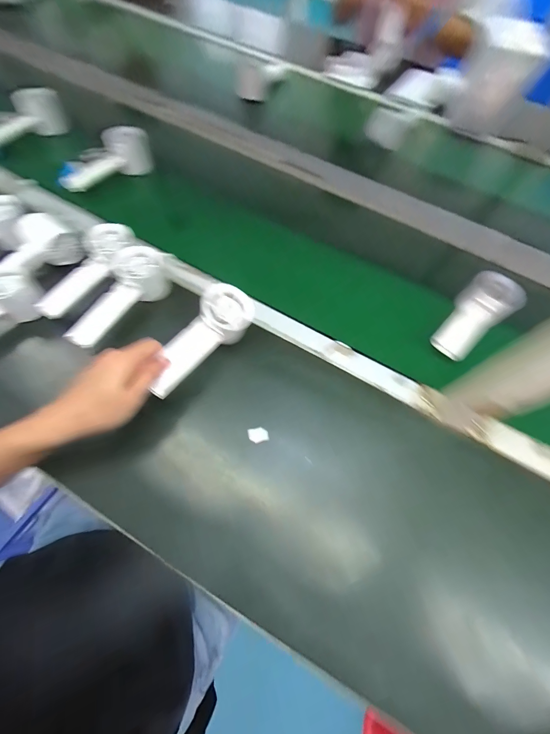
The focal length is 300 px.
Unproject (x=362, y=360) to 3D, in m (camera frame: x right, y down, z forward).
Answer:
(0.129, -0.009, 0.439)

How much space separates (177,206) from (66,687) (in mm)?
779

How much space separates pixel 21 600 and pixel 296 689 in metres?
1.007

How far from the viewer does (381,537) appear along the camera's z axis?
44.4 cm

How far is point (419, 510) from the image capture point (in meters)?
0.437

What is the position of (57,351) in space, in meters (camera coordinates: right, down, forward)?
(-0.321, -0.022, 0.437)

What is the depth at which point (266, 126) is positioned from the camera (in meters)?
0.767

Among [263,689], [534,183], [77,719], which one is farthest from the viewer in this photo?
[263,689]

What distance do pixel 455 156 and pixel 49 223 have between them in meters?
0.969

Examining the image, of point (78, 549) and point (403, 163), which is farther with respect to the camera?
point (403, 163)

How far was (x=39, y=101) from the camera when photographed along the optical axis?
22.38 inches

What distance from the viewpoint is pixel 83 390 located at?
29.2 centimetres

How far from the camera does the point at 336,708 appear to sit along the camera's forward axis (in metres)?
0.882

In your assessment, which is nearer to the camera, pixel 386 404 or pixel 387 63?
pixel 386 404

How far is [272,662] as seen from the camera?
1019 millimetres

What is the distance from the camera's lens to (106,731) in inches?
12.85

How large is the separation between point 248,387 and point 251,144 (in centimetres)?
58.2

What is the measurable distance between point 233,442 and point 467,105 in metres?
0.967

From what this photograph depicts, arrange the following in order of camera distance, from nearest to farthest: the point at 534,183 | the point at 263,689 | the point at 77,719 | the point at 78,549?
the point at 77,719 < the point at 78,549 < the point at 534,183 < the point at 263,689

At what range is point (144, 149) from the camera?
549 mm

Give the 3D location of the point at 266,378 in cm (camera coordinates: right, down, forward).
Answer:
(-1.3, 1.7, 43.7)

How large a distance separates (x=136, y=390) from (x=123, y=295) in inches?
6.85

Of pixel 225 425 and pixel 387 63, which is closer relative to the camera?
pixel 225 425
